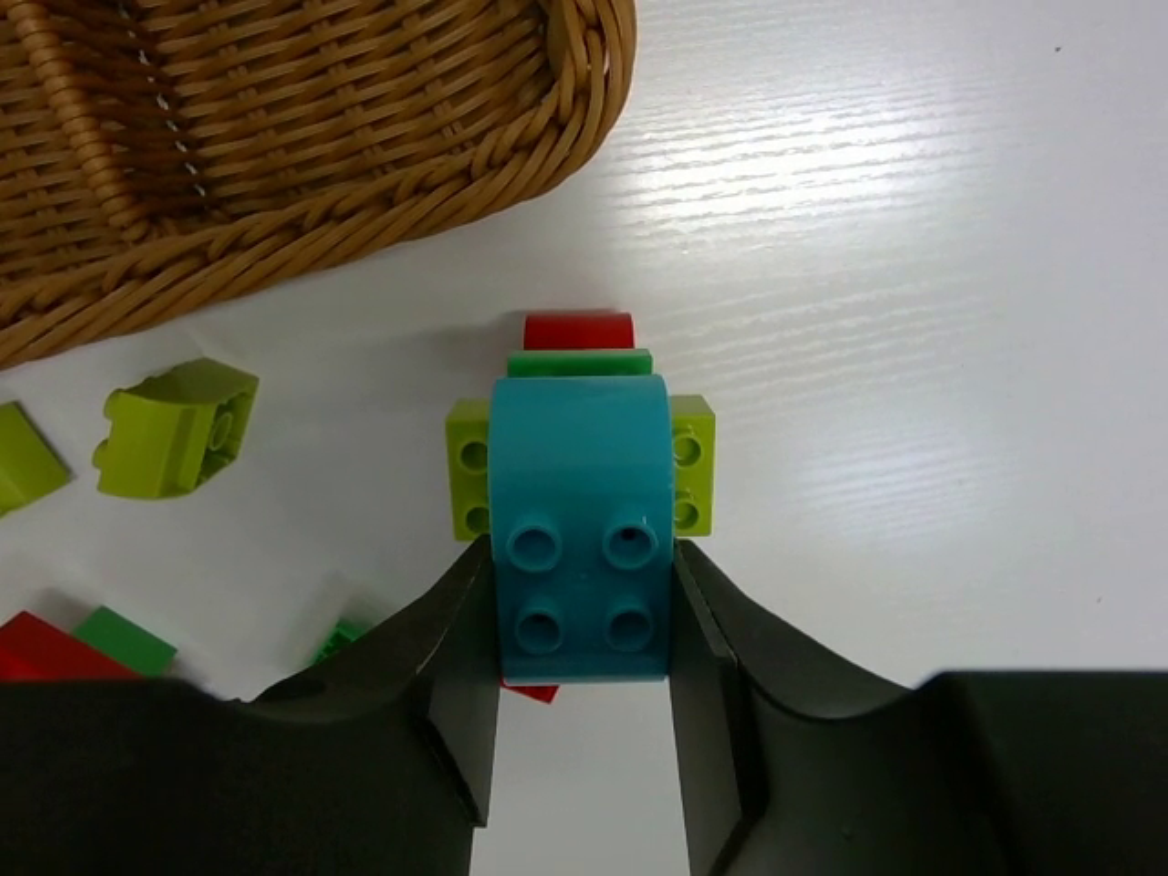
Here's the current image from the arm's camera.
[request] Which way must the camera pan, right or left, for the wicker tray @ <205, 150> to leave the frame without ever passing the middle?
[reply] right
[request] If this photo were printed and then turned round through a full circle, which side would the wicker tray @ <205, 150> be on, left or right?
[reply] left
